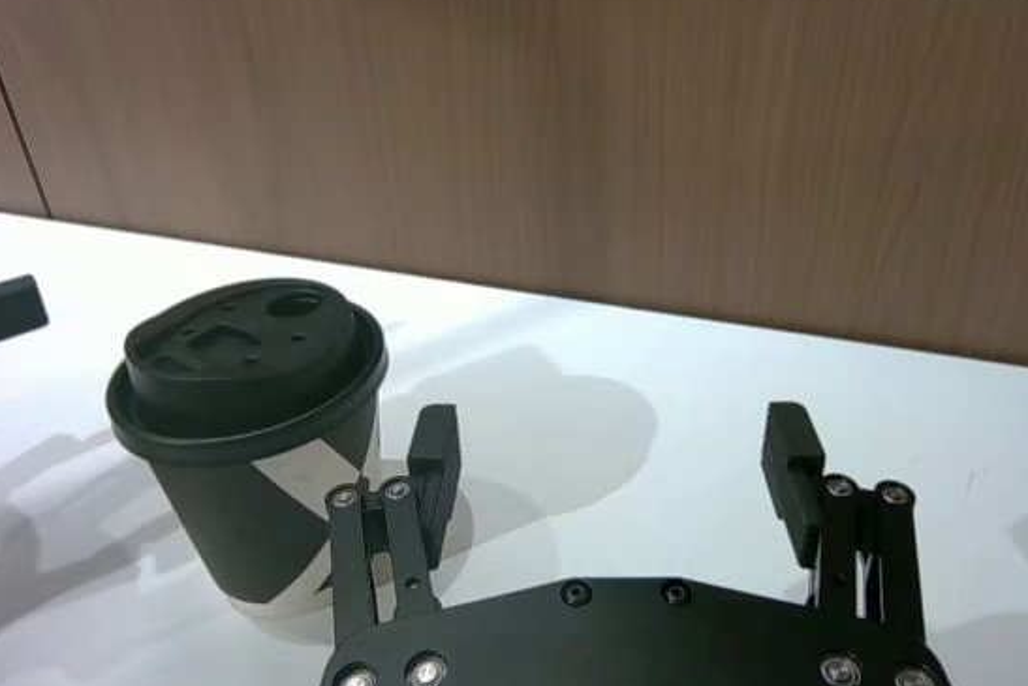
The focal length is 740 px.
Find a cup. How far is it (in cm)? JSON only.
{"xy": [243, 389], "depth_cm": 22.3}
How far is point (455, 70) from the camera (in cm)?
43.2
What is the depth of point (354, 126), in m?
0.471
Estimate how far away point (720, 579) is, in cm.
28.7
